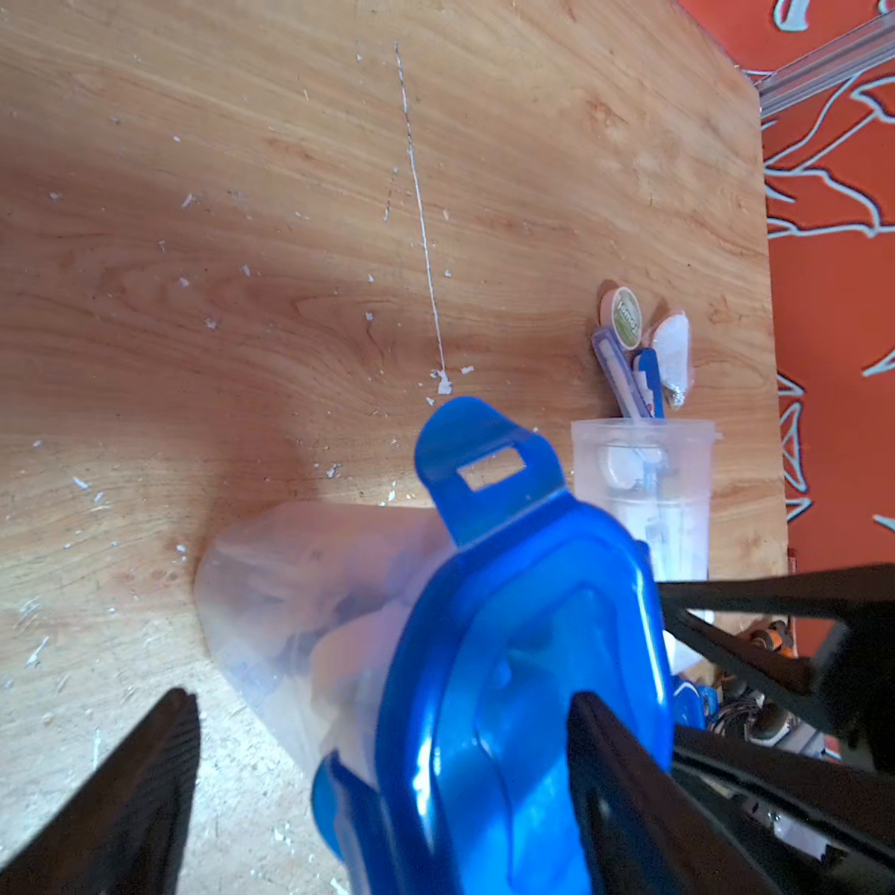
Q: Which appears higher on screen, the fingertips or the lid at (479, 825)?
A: The fingertips are higher in the image.
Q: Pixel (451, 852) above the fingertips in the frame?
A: No.
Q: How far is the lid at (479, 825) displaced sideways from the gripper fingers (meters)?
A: It's 0.016 meters to the right.
